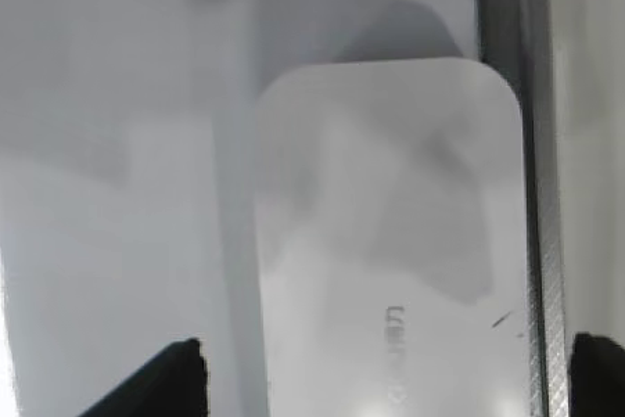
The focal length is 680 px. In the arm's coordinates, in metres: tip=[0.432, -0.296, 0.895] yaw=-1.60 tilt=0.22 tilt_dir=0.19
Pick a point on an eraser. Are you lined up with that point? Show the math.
Eraser: pixel (388, 334)
Going straight down, the gripper lands at: (388, 323)
Gap right in the picture ≈ 0.000 m
Gap up in the picture ≈ -0.003 m
Picture right, in the arm's axes = (cos(yaw), sin(yaw)) = (cos(-1.60), sin(-1.60)) = (-0.029, -1.000)
Picture up, in the arm's axes = (-sin(yaw), cos(yaw)) = (1.000, -0.029)
Move = gap right × picture right + gap up × picture up = 0.000 × (-0.029, -1.000) + (-0.003) × (1.000, -0.029) = (-0.003, 0.000) m
Goal = tip + move = (0.432, -0.296) + (-0.003, 0.000) = (0.429, -0.296) m
Distance to move = √((-0.003)² + 0.000²) = 0.003 m
Lined up (within 0.02 m)? 0.003 < 0.02, so yes
